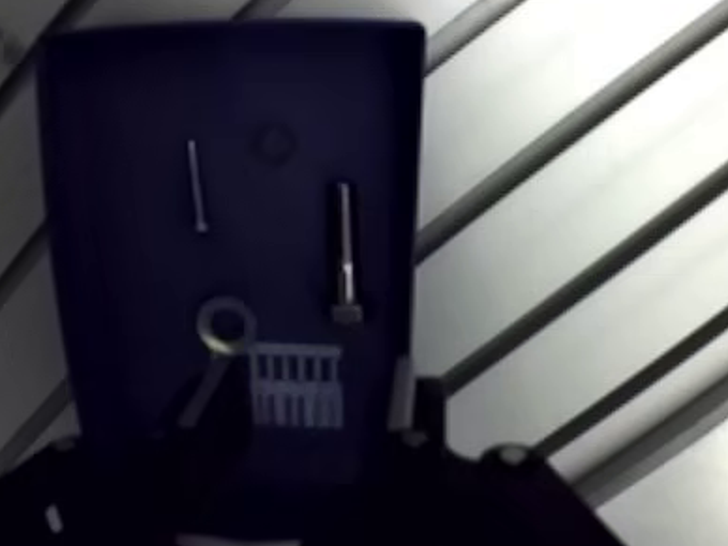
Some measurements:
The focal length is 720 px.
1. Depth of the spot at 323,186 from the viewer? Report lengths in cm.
about 24.3 cm
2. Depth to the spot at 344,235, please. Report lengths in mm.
about 241 mm
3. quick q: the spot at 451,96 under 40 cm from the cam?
yes
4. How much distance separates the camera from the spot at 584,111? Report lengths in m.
about 0.240 m
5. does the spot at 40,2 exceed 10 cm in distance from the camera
yes
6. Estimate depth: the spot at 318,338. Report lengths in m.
about 0.263 m
